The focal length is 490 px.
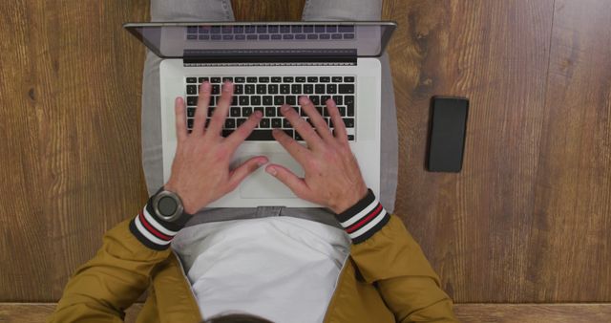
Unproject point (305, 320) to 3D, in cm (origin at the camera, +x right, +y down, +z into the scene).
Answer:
(0, 27, 82)

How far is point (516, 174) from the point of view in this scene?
1262 mm

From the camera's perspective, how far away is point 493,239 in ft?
4.24

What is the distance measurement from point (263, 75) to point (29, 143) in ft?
2.38

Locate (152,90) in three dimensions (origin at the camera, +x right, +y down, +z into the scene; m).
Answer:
(-0.31, -0.14, 0.98)

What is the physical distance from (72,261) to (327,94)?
86cm

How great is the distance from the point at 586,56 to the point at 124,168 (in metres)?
1.21

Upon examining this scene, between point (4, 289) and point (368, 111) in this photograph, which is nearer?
point (368, 111)

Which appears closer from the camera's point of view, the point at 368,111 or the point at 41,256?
the point at 368,111

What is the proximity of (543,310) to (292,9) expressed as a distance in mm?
1043

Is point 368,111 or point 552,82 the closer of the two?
point 368,111

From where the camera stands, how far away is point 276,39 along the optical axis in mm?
927

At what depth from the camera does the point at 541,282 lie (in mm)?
1318

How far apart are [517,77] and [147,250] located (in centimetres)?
96

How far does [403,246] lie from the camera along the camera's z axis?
0.90 m

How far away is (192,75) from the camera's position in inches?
36.3

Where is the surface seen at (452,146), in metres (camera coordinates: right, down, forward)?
(0.37, -0.04, 1.22)

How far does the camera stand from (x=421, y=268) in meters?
0.90

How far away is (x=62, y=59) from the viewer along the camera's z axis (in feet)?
3.99

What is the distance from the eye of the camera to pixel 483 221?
1.28 m

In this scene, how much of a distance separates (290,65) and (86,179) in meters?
0.68
